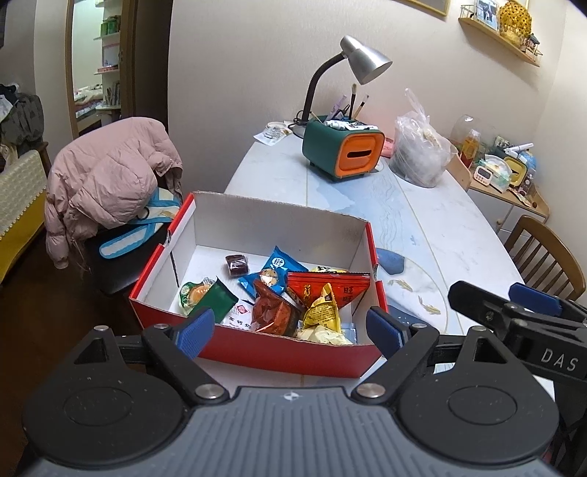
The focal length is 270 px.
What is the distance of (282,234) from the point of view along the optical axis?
0.434 m

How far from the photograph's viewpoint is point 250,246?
1.482 ft

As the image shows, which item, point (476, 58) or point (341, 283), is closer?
point (341, 283)

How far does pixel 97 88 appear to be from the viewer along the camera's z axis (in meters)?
2.481

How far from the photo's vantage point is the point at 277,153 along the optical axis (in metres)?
0.790

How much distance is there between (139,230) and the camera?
2.783 ft

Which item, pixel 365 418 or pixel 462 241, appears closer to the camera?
pixel 365 418

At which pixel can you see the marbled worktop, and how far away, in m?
(458, 235), 0.623 m

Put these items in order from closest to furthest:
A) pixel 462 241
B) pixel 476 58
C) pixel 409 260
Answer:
pixel 409 260 → pixel 462 241 → pixel 476 58

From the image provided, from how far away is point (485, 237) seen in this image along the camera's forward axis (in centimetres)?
64.2

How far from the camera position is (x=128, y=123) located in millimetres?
808

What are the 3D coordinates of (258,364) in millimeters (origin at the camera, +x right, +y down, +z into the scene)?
(-38, 142, 303)

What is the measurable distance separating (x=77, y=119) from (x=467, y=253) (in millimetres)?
3465

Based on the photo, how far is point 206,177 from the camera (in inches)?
50.76

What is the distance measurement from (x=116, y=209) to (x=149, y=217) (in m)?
0.163

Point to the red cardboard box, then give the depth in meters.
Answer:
(256,345), 0.262 meters

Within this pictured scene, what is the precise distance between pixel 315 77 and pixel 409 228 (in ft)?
2.003

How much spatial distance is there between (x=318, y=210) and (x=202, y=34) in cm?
100.0

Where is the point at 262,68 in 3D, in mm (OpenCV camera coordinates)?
(-113, -710, 937)
